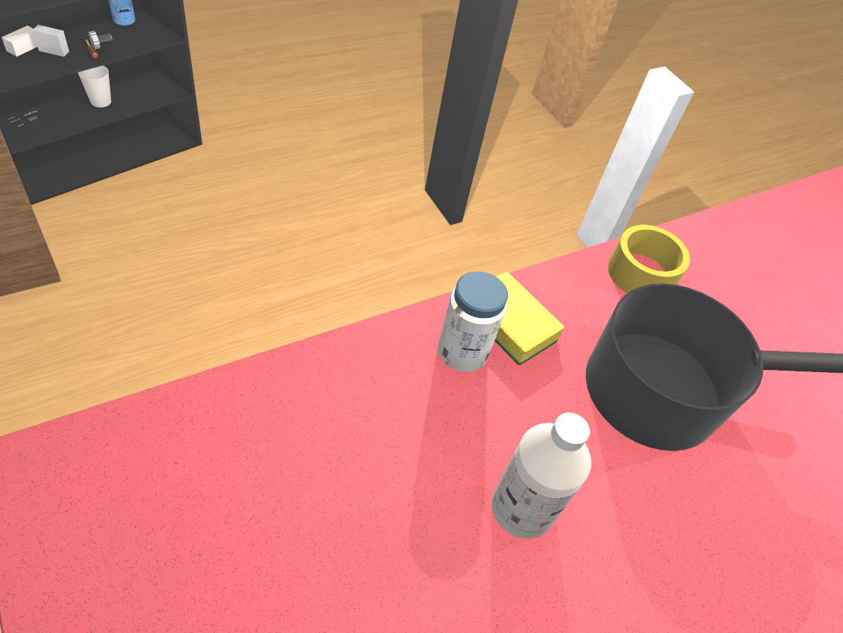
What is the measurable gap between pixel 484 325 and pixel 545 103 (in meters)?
2.306

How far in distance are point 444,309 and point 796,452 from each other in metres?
0.444

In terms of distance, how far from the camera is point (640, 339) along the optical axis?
0.870m

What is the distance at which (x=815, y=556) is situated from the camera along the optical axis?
72.3 centimetres

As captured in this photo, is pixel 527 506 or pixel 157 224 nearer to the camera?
pixel 527 506

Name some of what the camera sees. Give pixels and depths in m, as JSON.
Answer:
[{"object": "jar", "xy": [472, 321], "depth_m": 0.728}, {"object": "sponge", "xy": [525, 323], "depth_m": 0.824}]

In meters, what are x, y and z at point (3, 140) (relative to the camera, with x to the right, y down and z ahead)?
(-0.956, -0.403, 1.579)

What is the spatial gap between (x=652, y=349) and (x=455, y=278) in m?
1.333

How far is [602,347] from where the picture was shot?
2.545 ft

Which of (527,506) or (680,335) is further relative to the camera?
(680,335)

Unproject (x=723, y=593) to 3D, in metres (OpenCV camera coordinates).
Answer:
(0.300, 0.274, 0.684)

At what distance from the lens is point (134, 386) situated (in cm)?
178.4

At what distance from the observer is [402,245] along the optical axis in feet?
7.326

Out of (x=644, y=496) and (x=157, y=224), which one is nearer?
(x=644, y=496)

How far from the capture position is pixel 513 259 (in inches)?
89.01

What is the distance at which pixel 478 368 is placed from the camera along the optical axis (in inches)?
31.58

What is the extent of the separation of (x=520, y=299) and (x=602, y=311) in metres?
0.124

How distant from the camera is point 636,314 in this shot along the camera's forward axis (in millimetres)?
840
